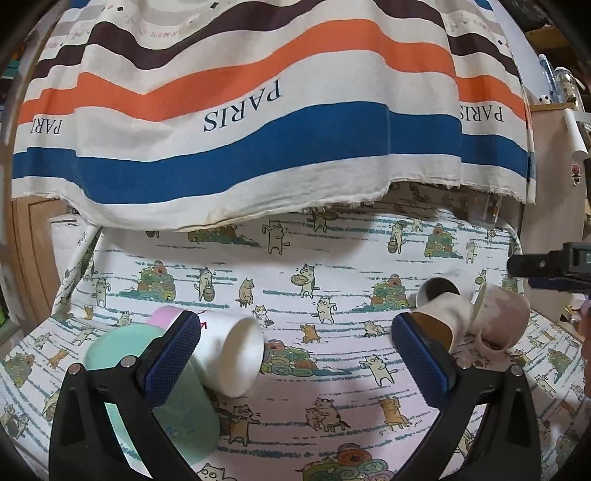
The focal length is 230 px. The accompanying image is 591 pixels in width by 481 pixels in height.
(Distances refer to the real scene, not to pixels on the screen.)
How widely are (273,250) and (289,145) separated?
165mm

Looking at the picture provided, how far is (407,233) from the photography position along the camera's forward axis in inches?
13.62

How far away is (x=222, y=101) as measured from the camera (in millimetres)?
262

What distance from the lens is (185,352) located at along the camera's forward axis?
8.9 cm

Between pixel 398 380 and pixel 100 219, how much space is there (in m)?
0.437

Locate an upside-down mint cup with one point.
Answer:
(184, 422)

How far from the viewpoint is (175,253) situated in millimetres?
320

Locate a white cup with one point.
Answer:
(231, 355)

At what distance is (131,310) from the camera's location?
0.296 meters

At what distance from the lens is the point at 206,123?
26.3 centimetres

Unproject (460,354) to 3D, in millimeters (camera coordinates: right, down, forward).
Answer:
(224, 144, 219)

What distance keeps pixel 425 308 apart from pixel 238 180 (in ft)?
0.844

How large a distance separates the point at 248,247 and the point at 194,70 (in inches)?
11.37

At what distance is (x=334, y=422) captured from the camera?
152mm

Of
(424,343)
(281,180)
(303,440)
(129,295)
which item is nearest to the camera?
(424,343)

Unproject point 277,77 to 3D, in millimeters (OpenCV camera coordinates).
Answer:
(-21, -209, 224)

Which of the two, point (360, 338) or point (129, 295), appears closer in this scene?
point (360, 338)

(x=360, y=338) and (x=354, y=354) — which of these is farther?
(x=360, y=338)

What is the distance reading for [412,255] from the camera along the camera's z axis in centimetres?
35.5
